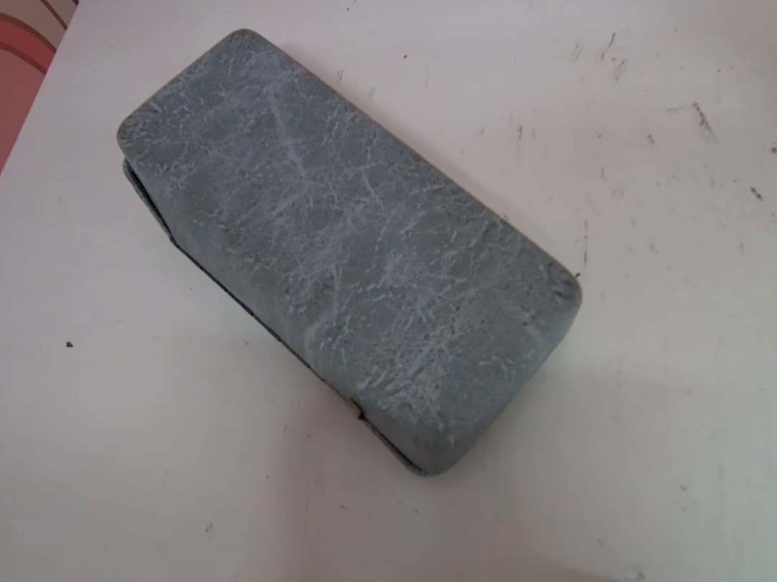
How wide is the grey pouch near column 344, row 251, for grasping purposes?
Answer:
Probably around 7.0 centimetres.
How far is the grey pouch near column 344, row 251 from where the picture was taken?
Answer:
I'd say 14.2 centimetres.
